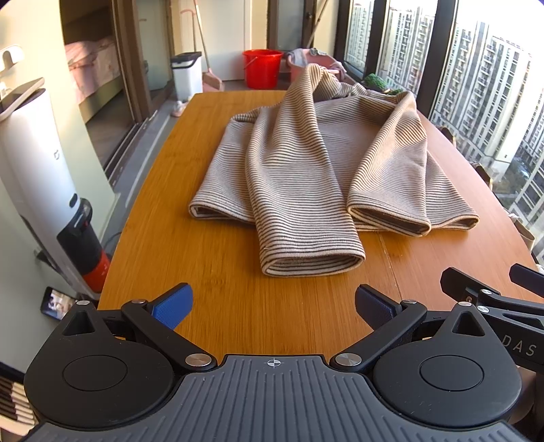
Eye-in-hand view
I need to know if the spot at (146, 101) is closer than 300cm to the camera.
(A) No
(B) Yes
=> (B)
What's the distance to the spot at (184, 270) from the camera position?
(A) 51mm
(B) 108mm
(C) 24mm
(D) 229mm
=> (D)
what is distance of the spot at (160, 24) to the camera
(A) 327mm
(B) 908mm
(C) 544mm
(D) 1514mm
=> (D)
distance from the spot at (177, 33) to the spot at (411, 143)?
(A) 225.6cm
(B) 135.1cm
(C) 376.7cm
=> (A)
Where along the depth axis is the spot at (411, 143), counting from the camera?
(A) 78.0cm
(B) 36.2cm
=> (B)
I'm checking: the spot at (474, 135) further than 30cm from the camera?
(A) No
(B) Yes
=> (B)
